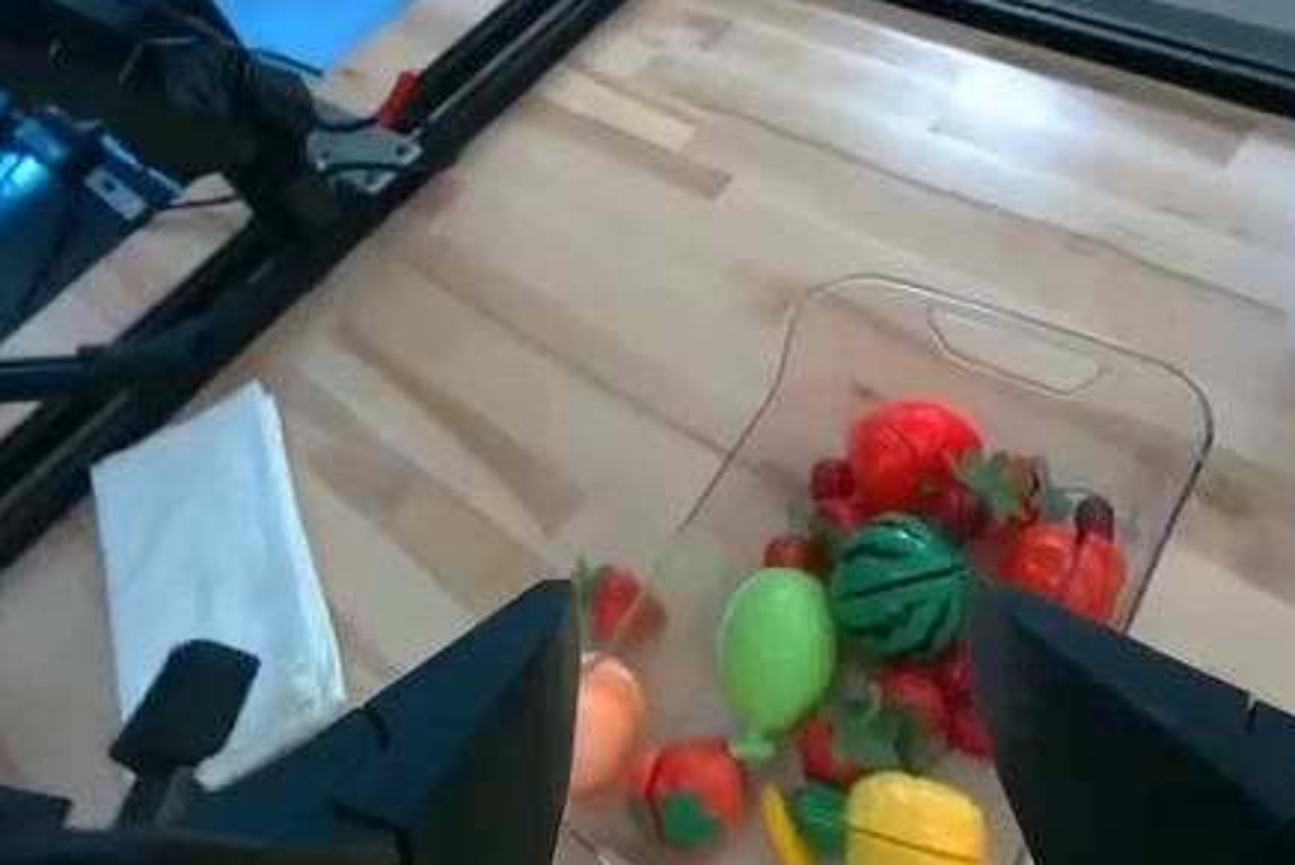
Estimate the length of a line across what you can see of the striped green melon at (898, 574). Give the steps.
Physical size ~ 5.8 cm
Edges: (898, 515), (898, 658)
Apparent size = 658 - 515 = 143 px
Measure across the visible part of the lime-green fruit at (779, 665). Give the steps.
Physical size ~ 4.7 cm
Edges: (720, 665), (833, 665)
Apparent size = 833 - 720 = 113 px
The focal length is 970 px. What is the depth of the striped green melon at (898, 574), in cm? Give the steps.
Depth = focal length * physical size / apparent size = 970 * 5.8 / 143 = 39.3 cm
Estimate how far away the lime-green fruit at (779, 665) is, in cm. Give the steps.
Depth = focal length * physical size / apparent size = 970 * 4.7 / 113 = 40.3 cm
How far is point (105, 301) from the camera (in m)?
0.70
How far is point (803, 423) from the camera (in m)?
0.51
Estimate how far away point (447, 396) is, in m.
0.58
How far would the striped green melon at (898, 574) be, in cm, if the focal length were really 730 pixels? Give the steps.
Depth = focal length * physical size / apparent size = 730 * 5.8 / 143 = 29.6 cm
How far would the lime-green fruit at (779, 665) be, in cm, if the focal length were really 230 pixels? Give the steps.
Depth = focal length * physical size / apparent size = 230 * 4.7 / 113 = 9.6 cm
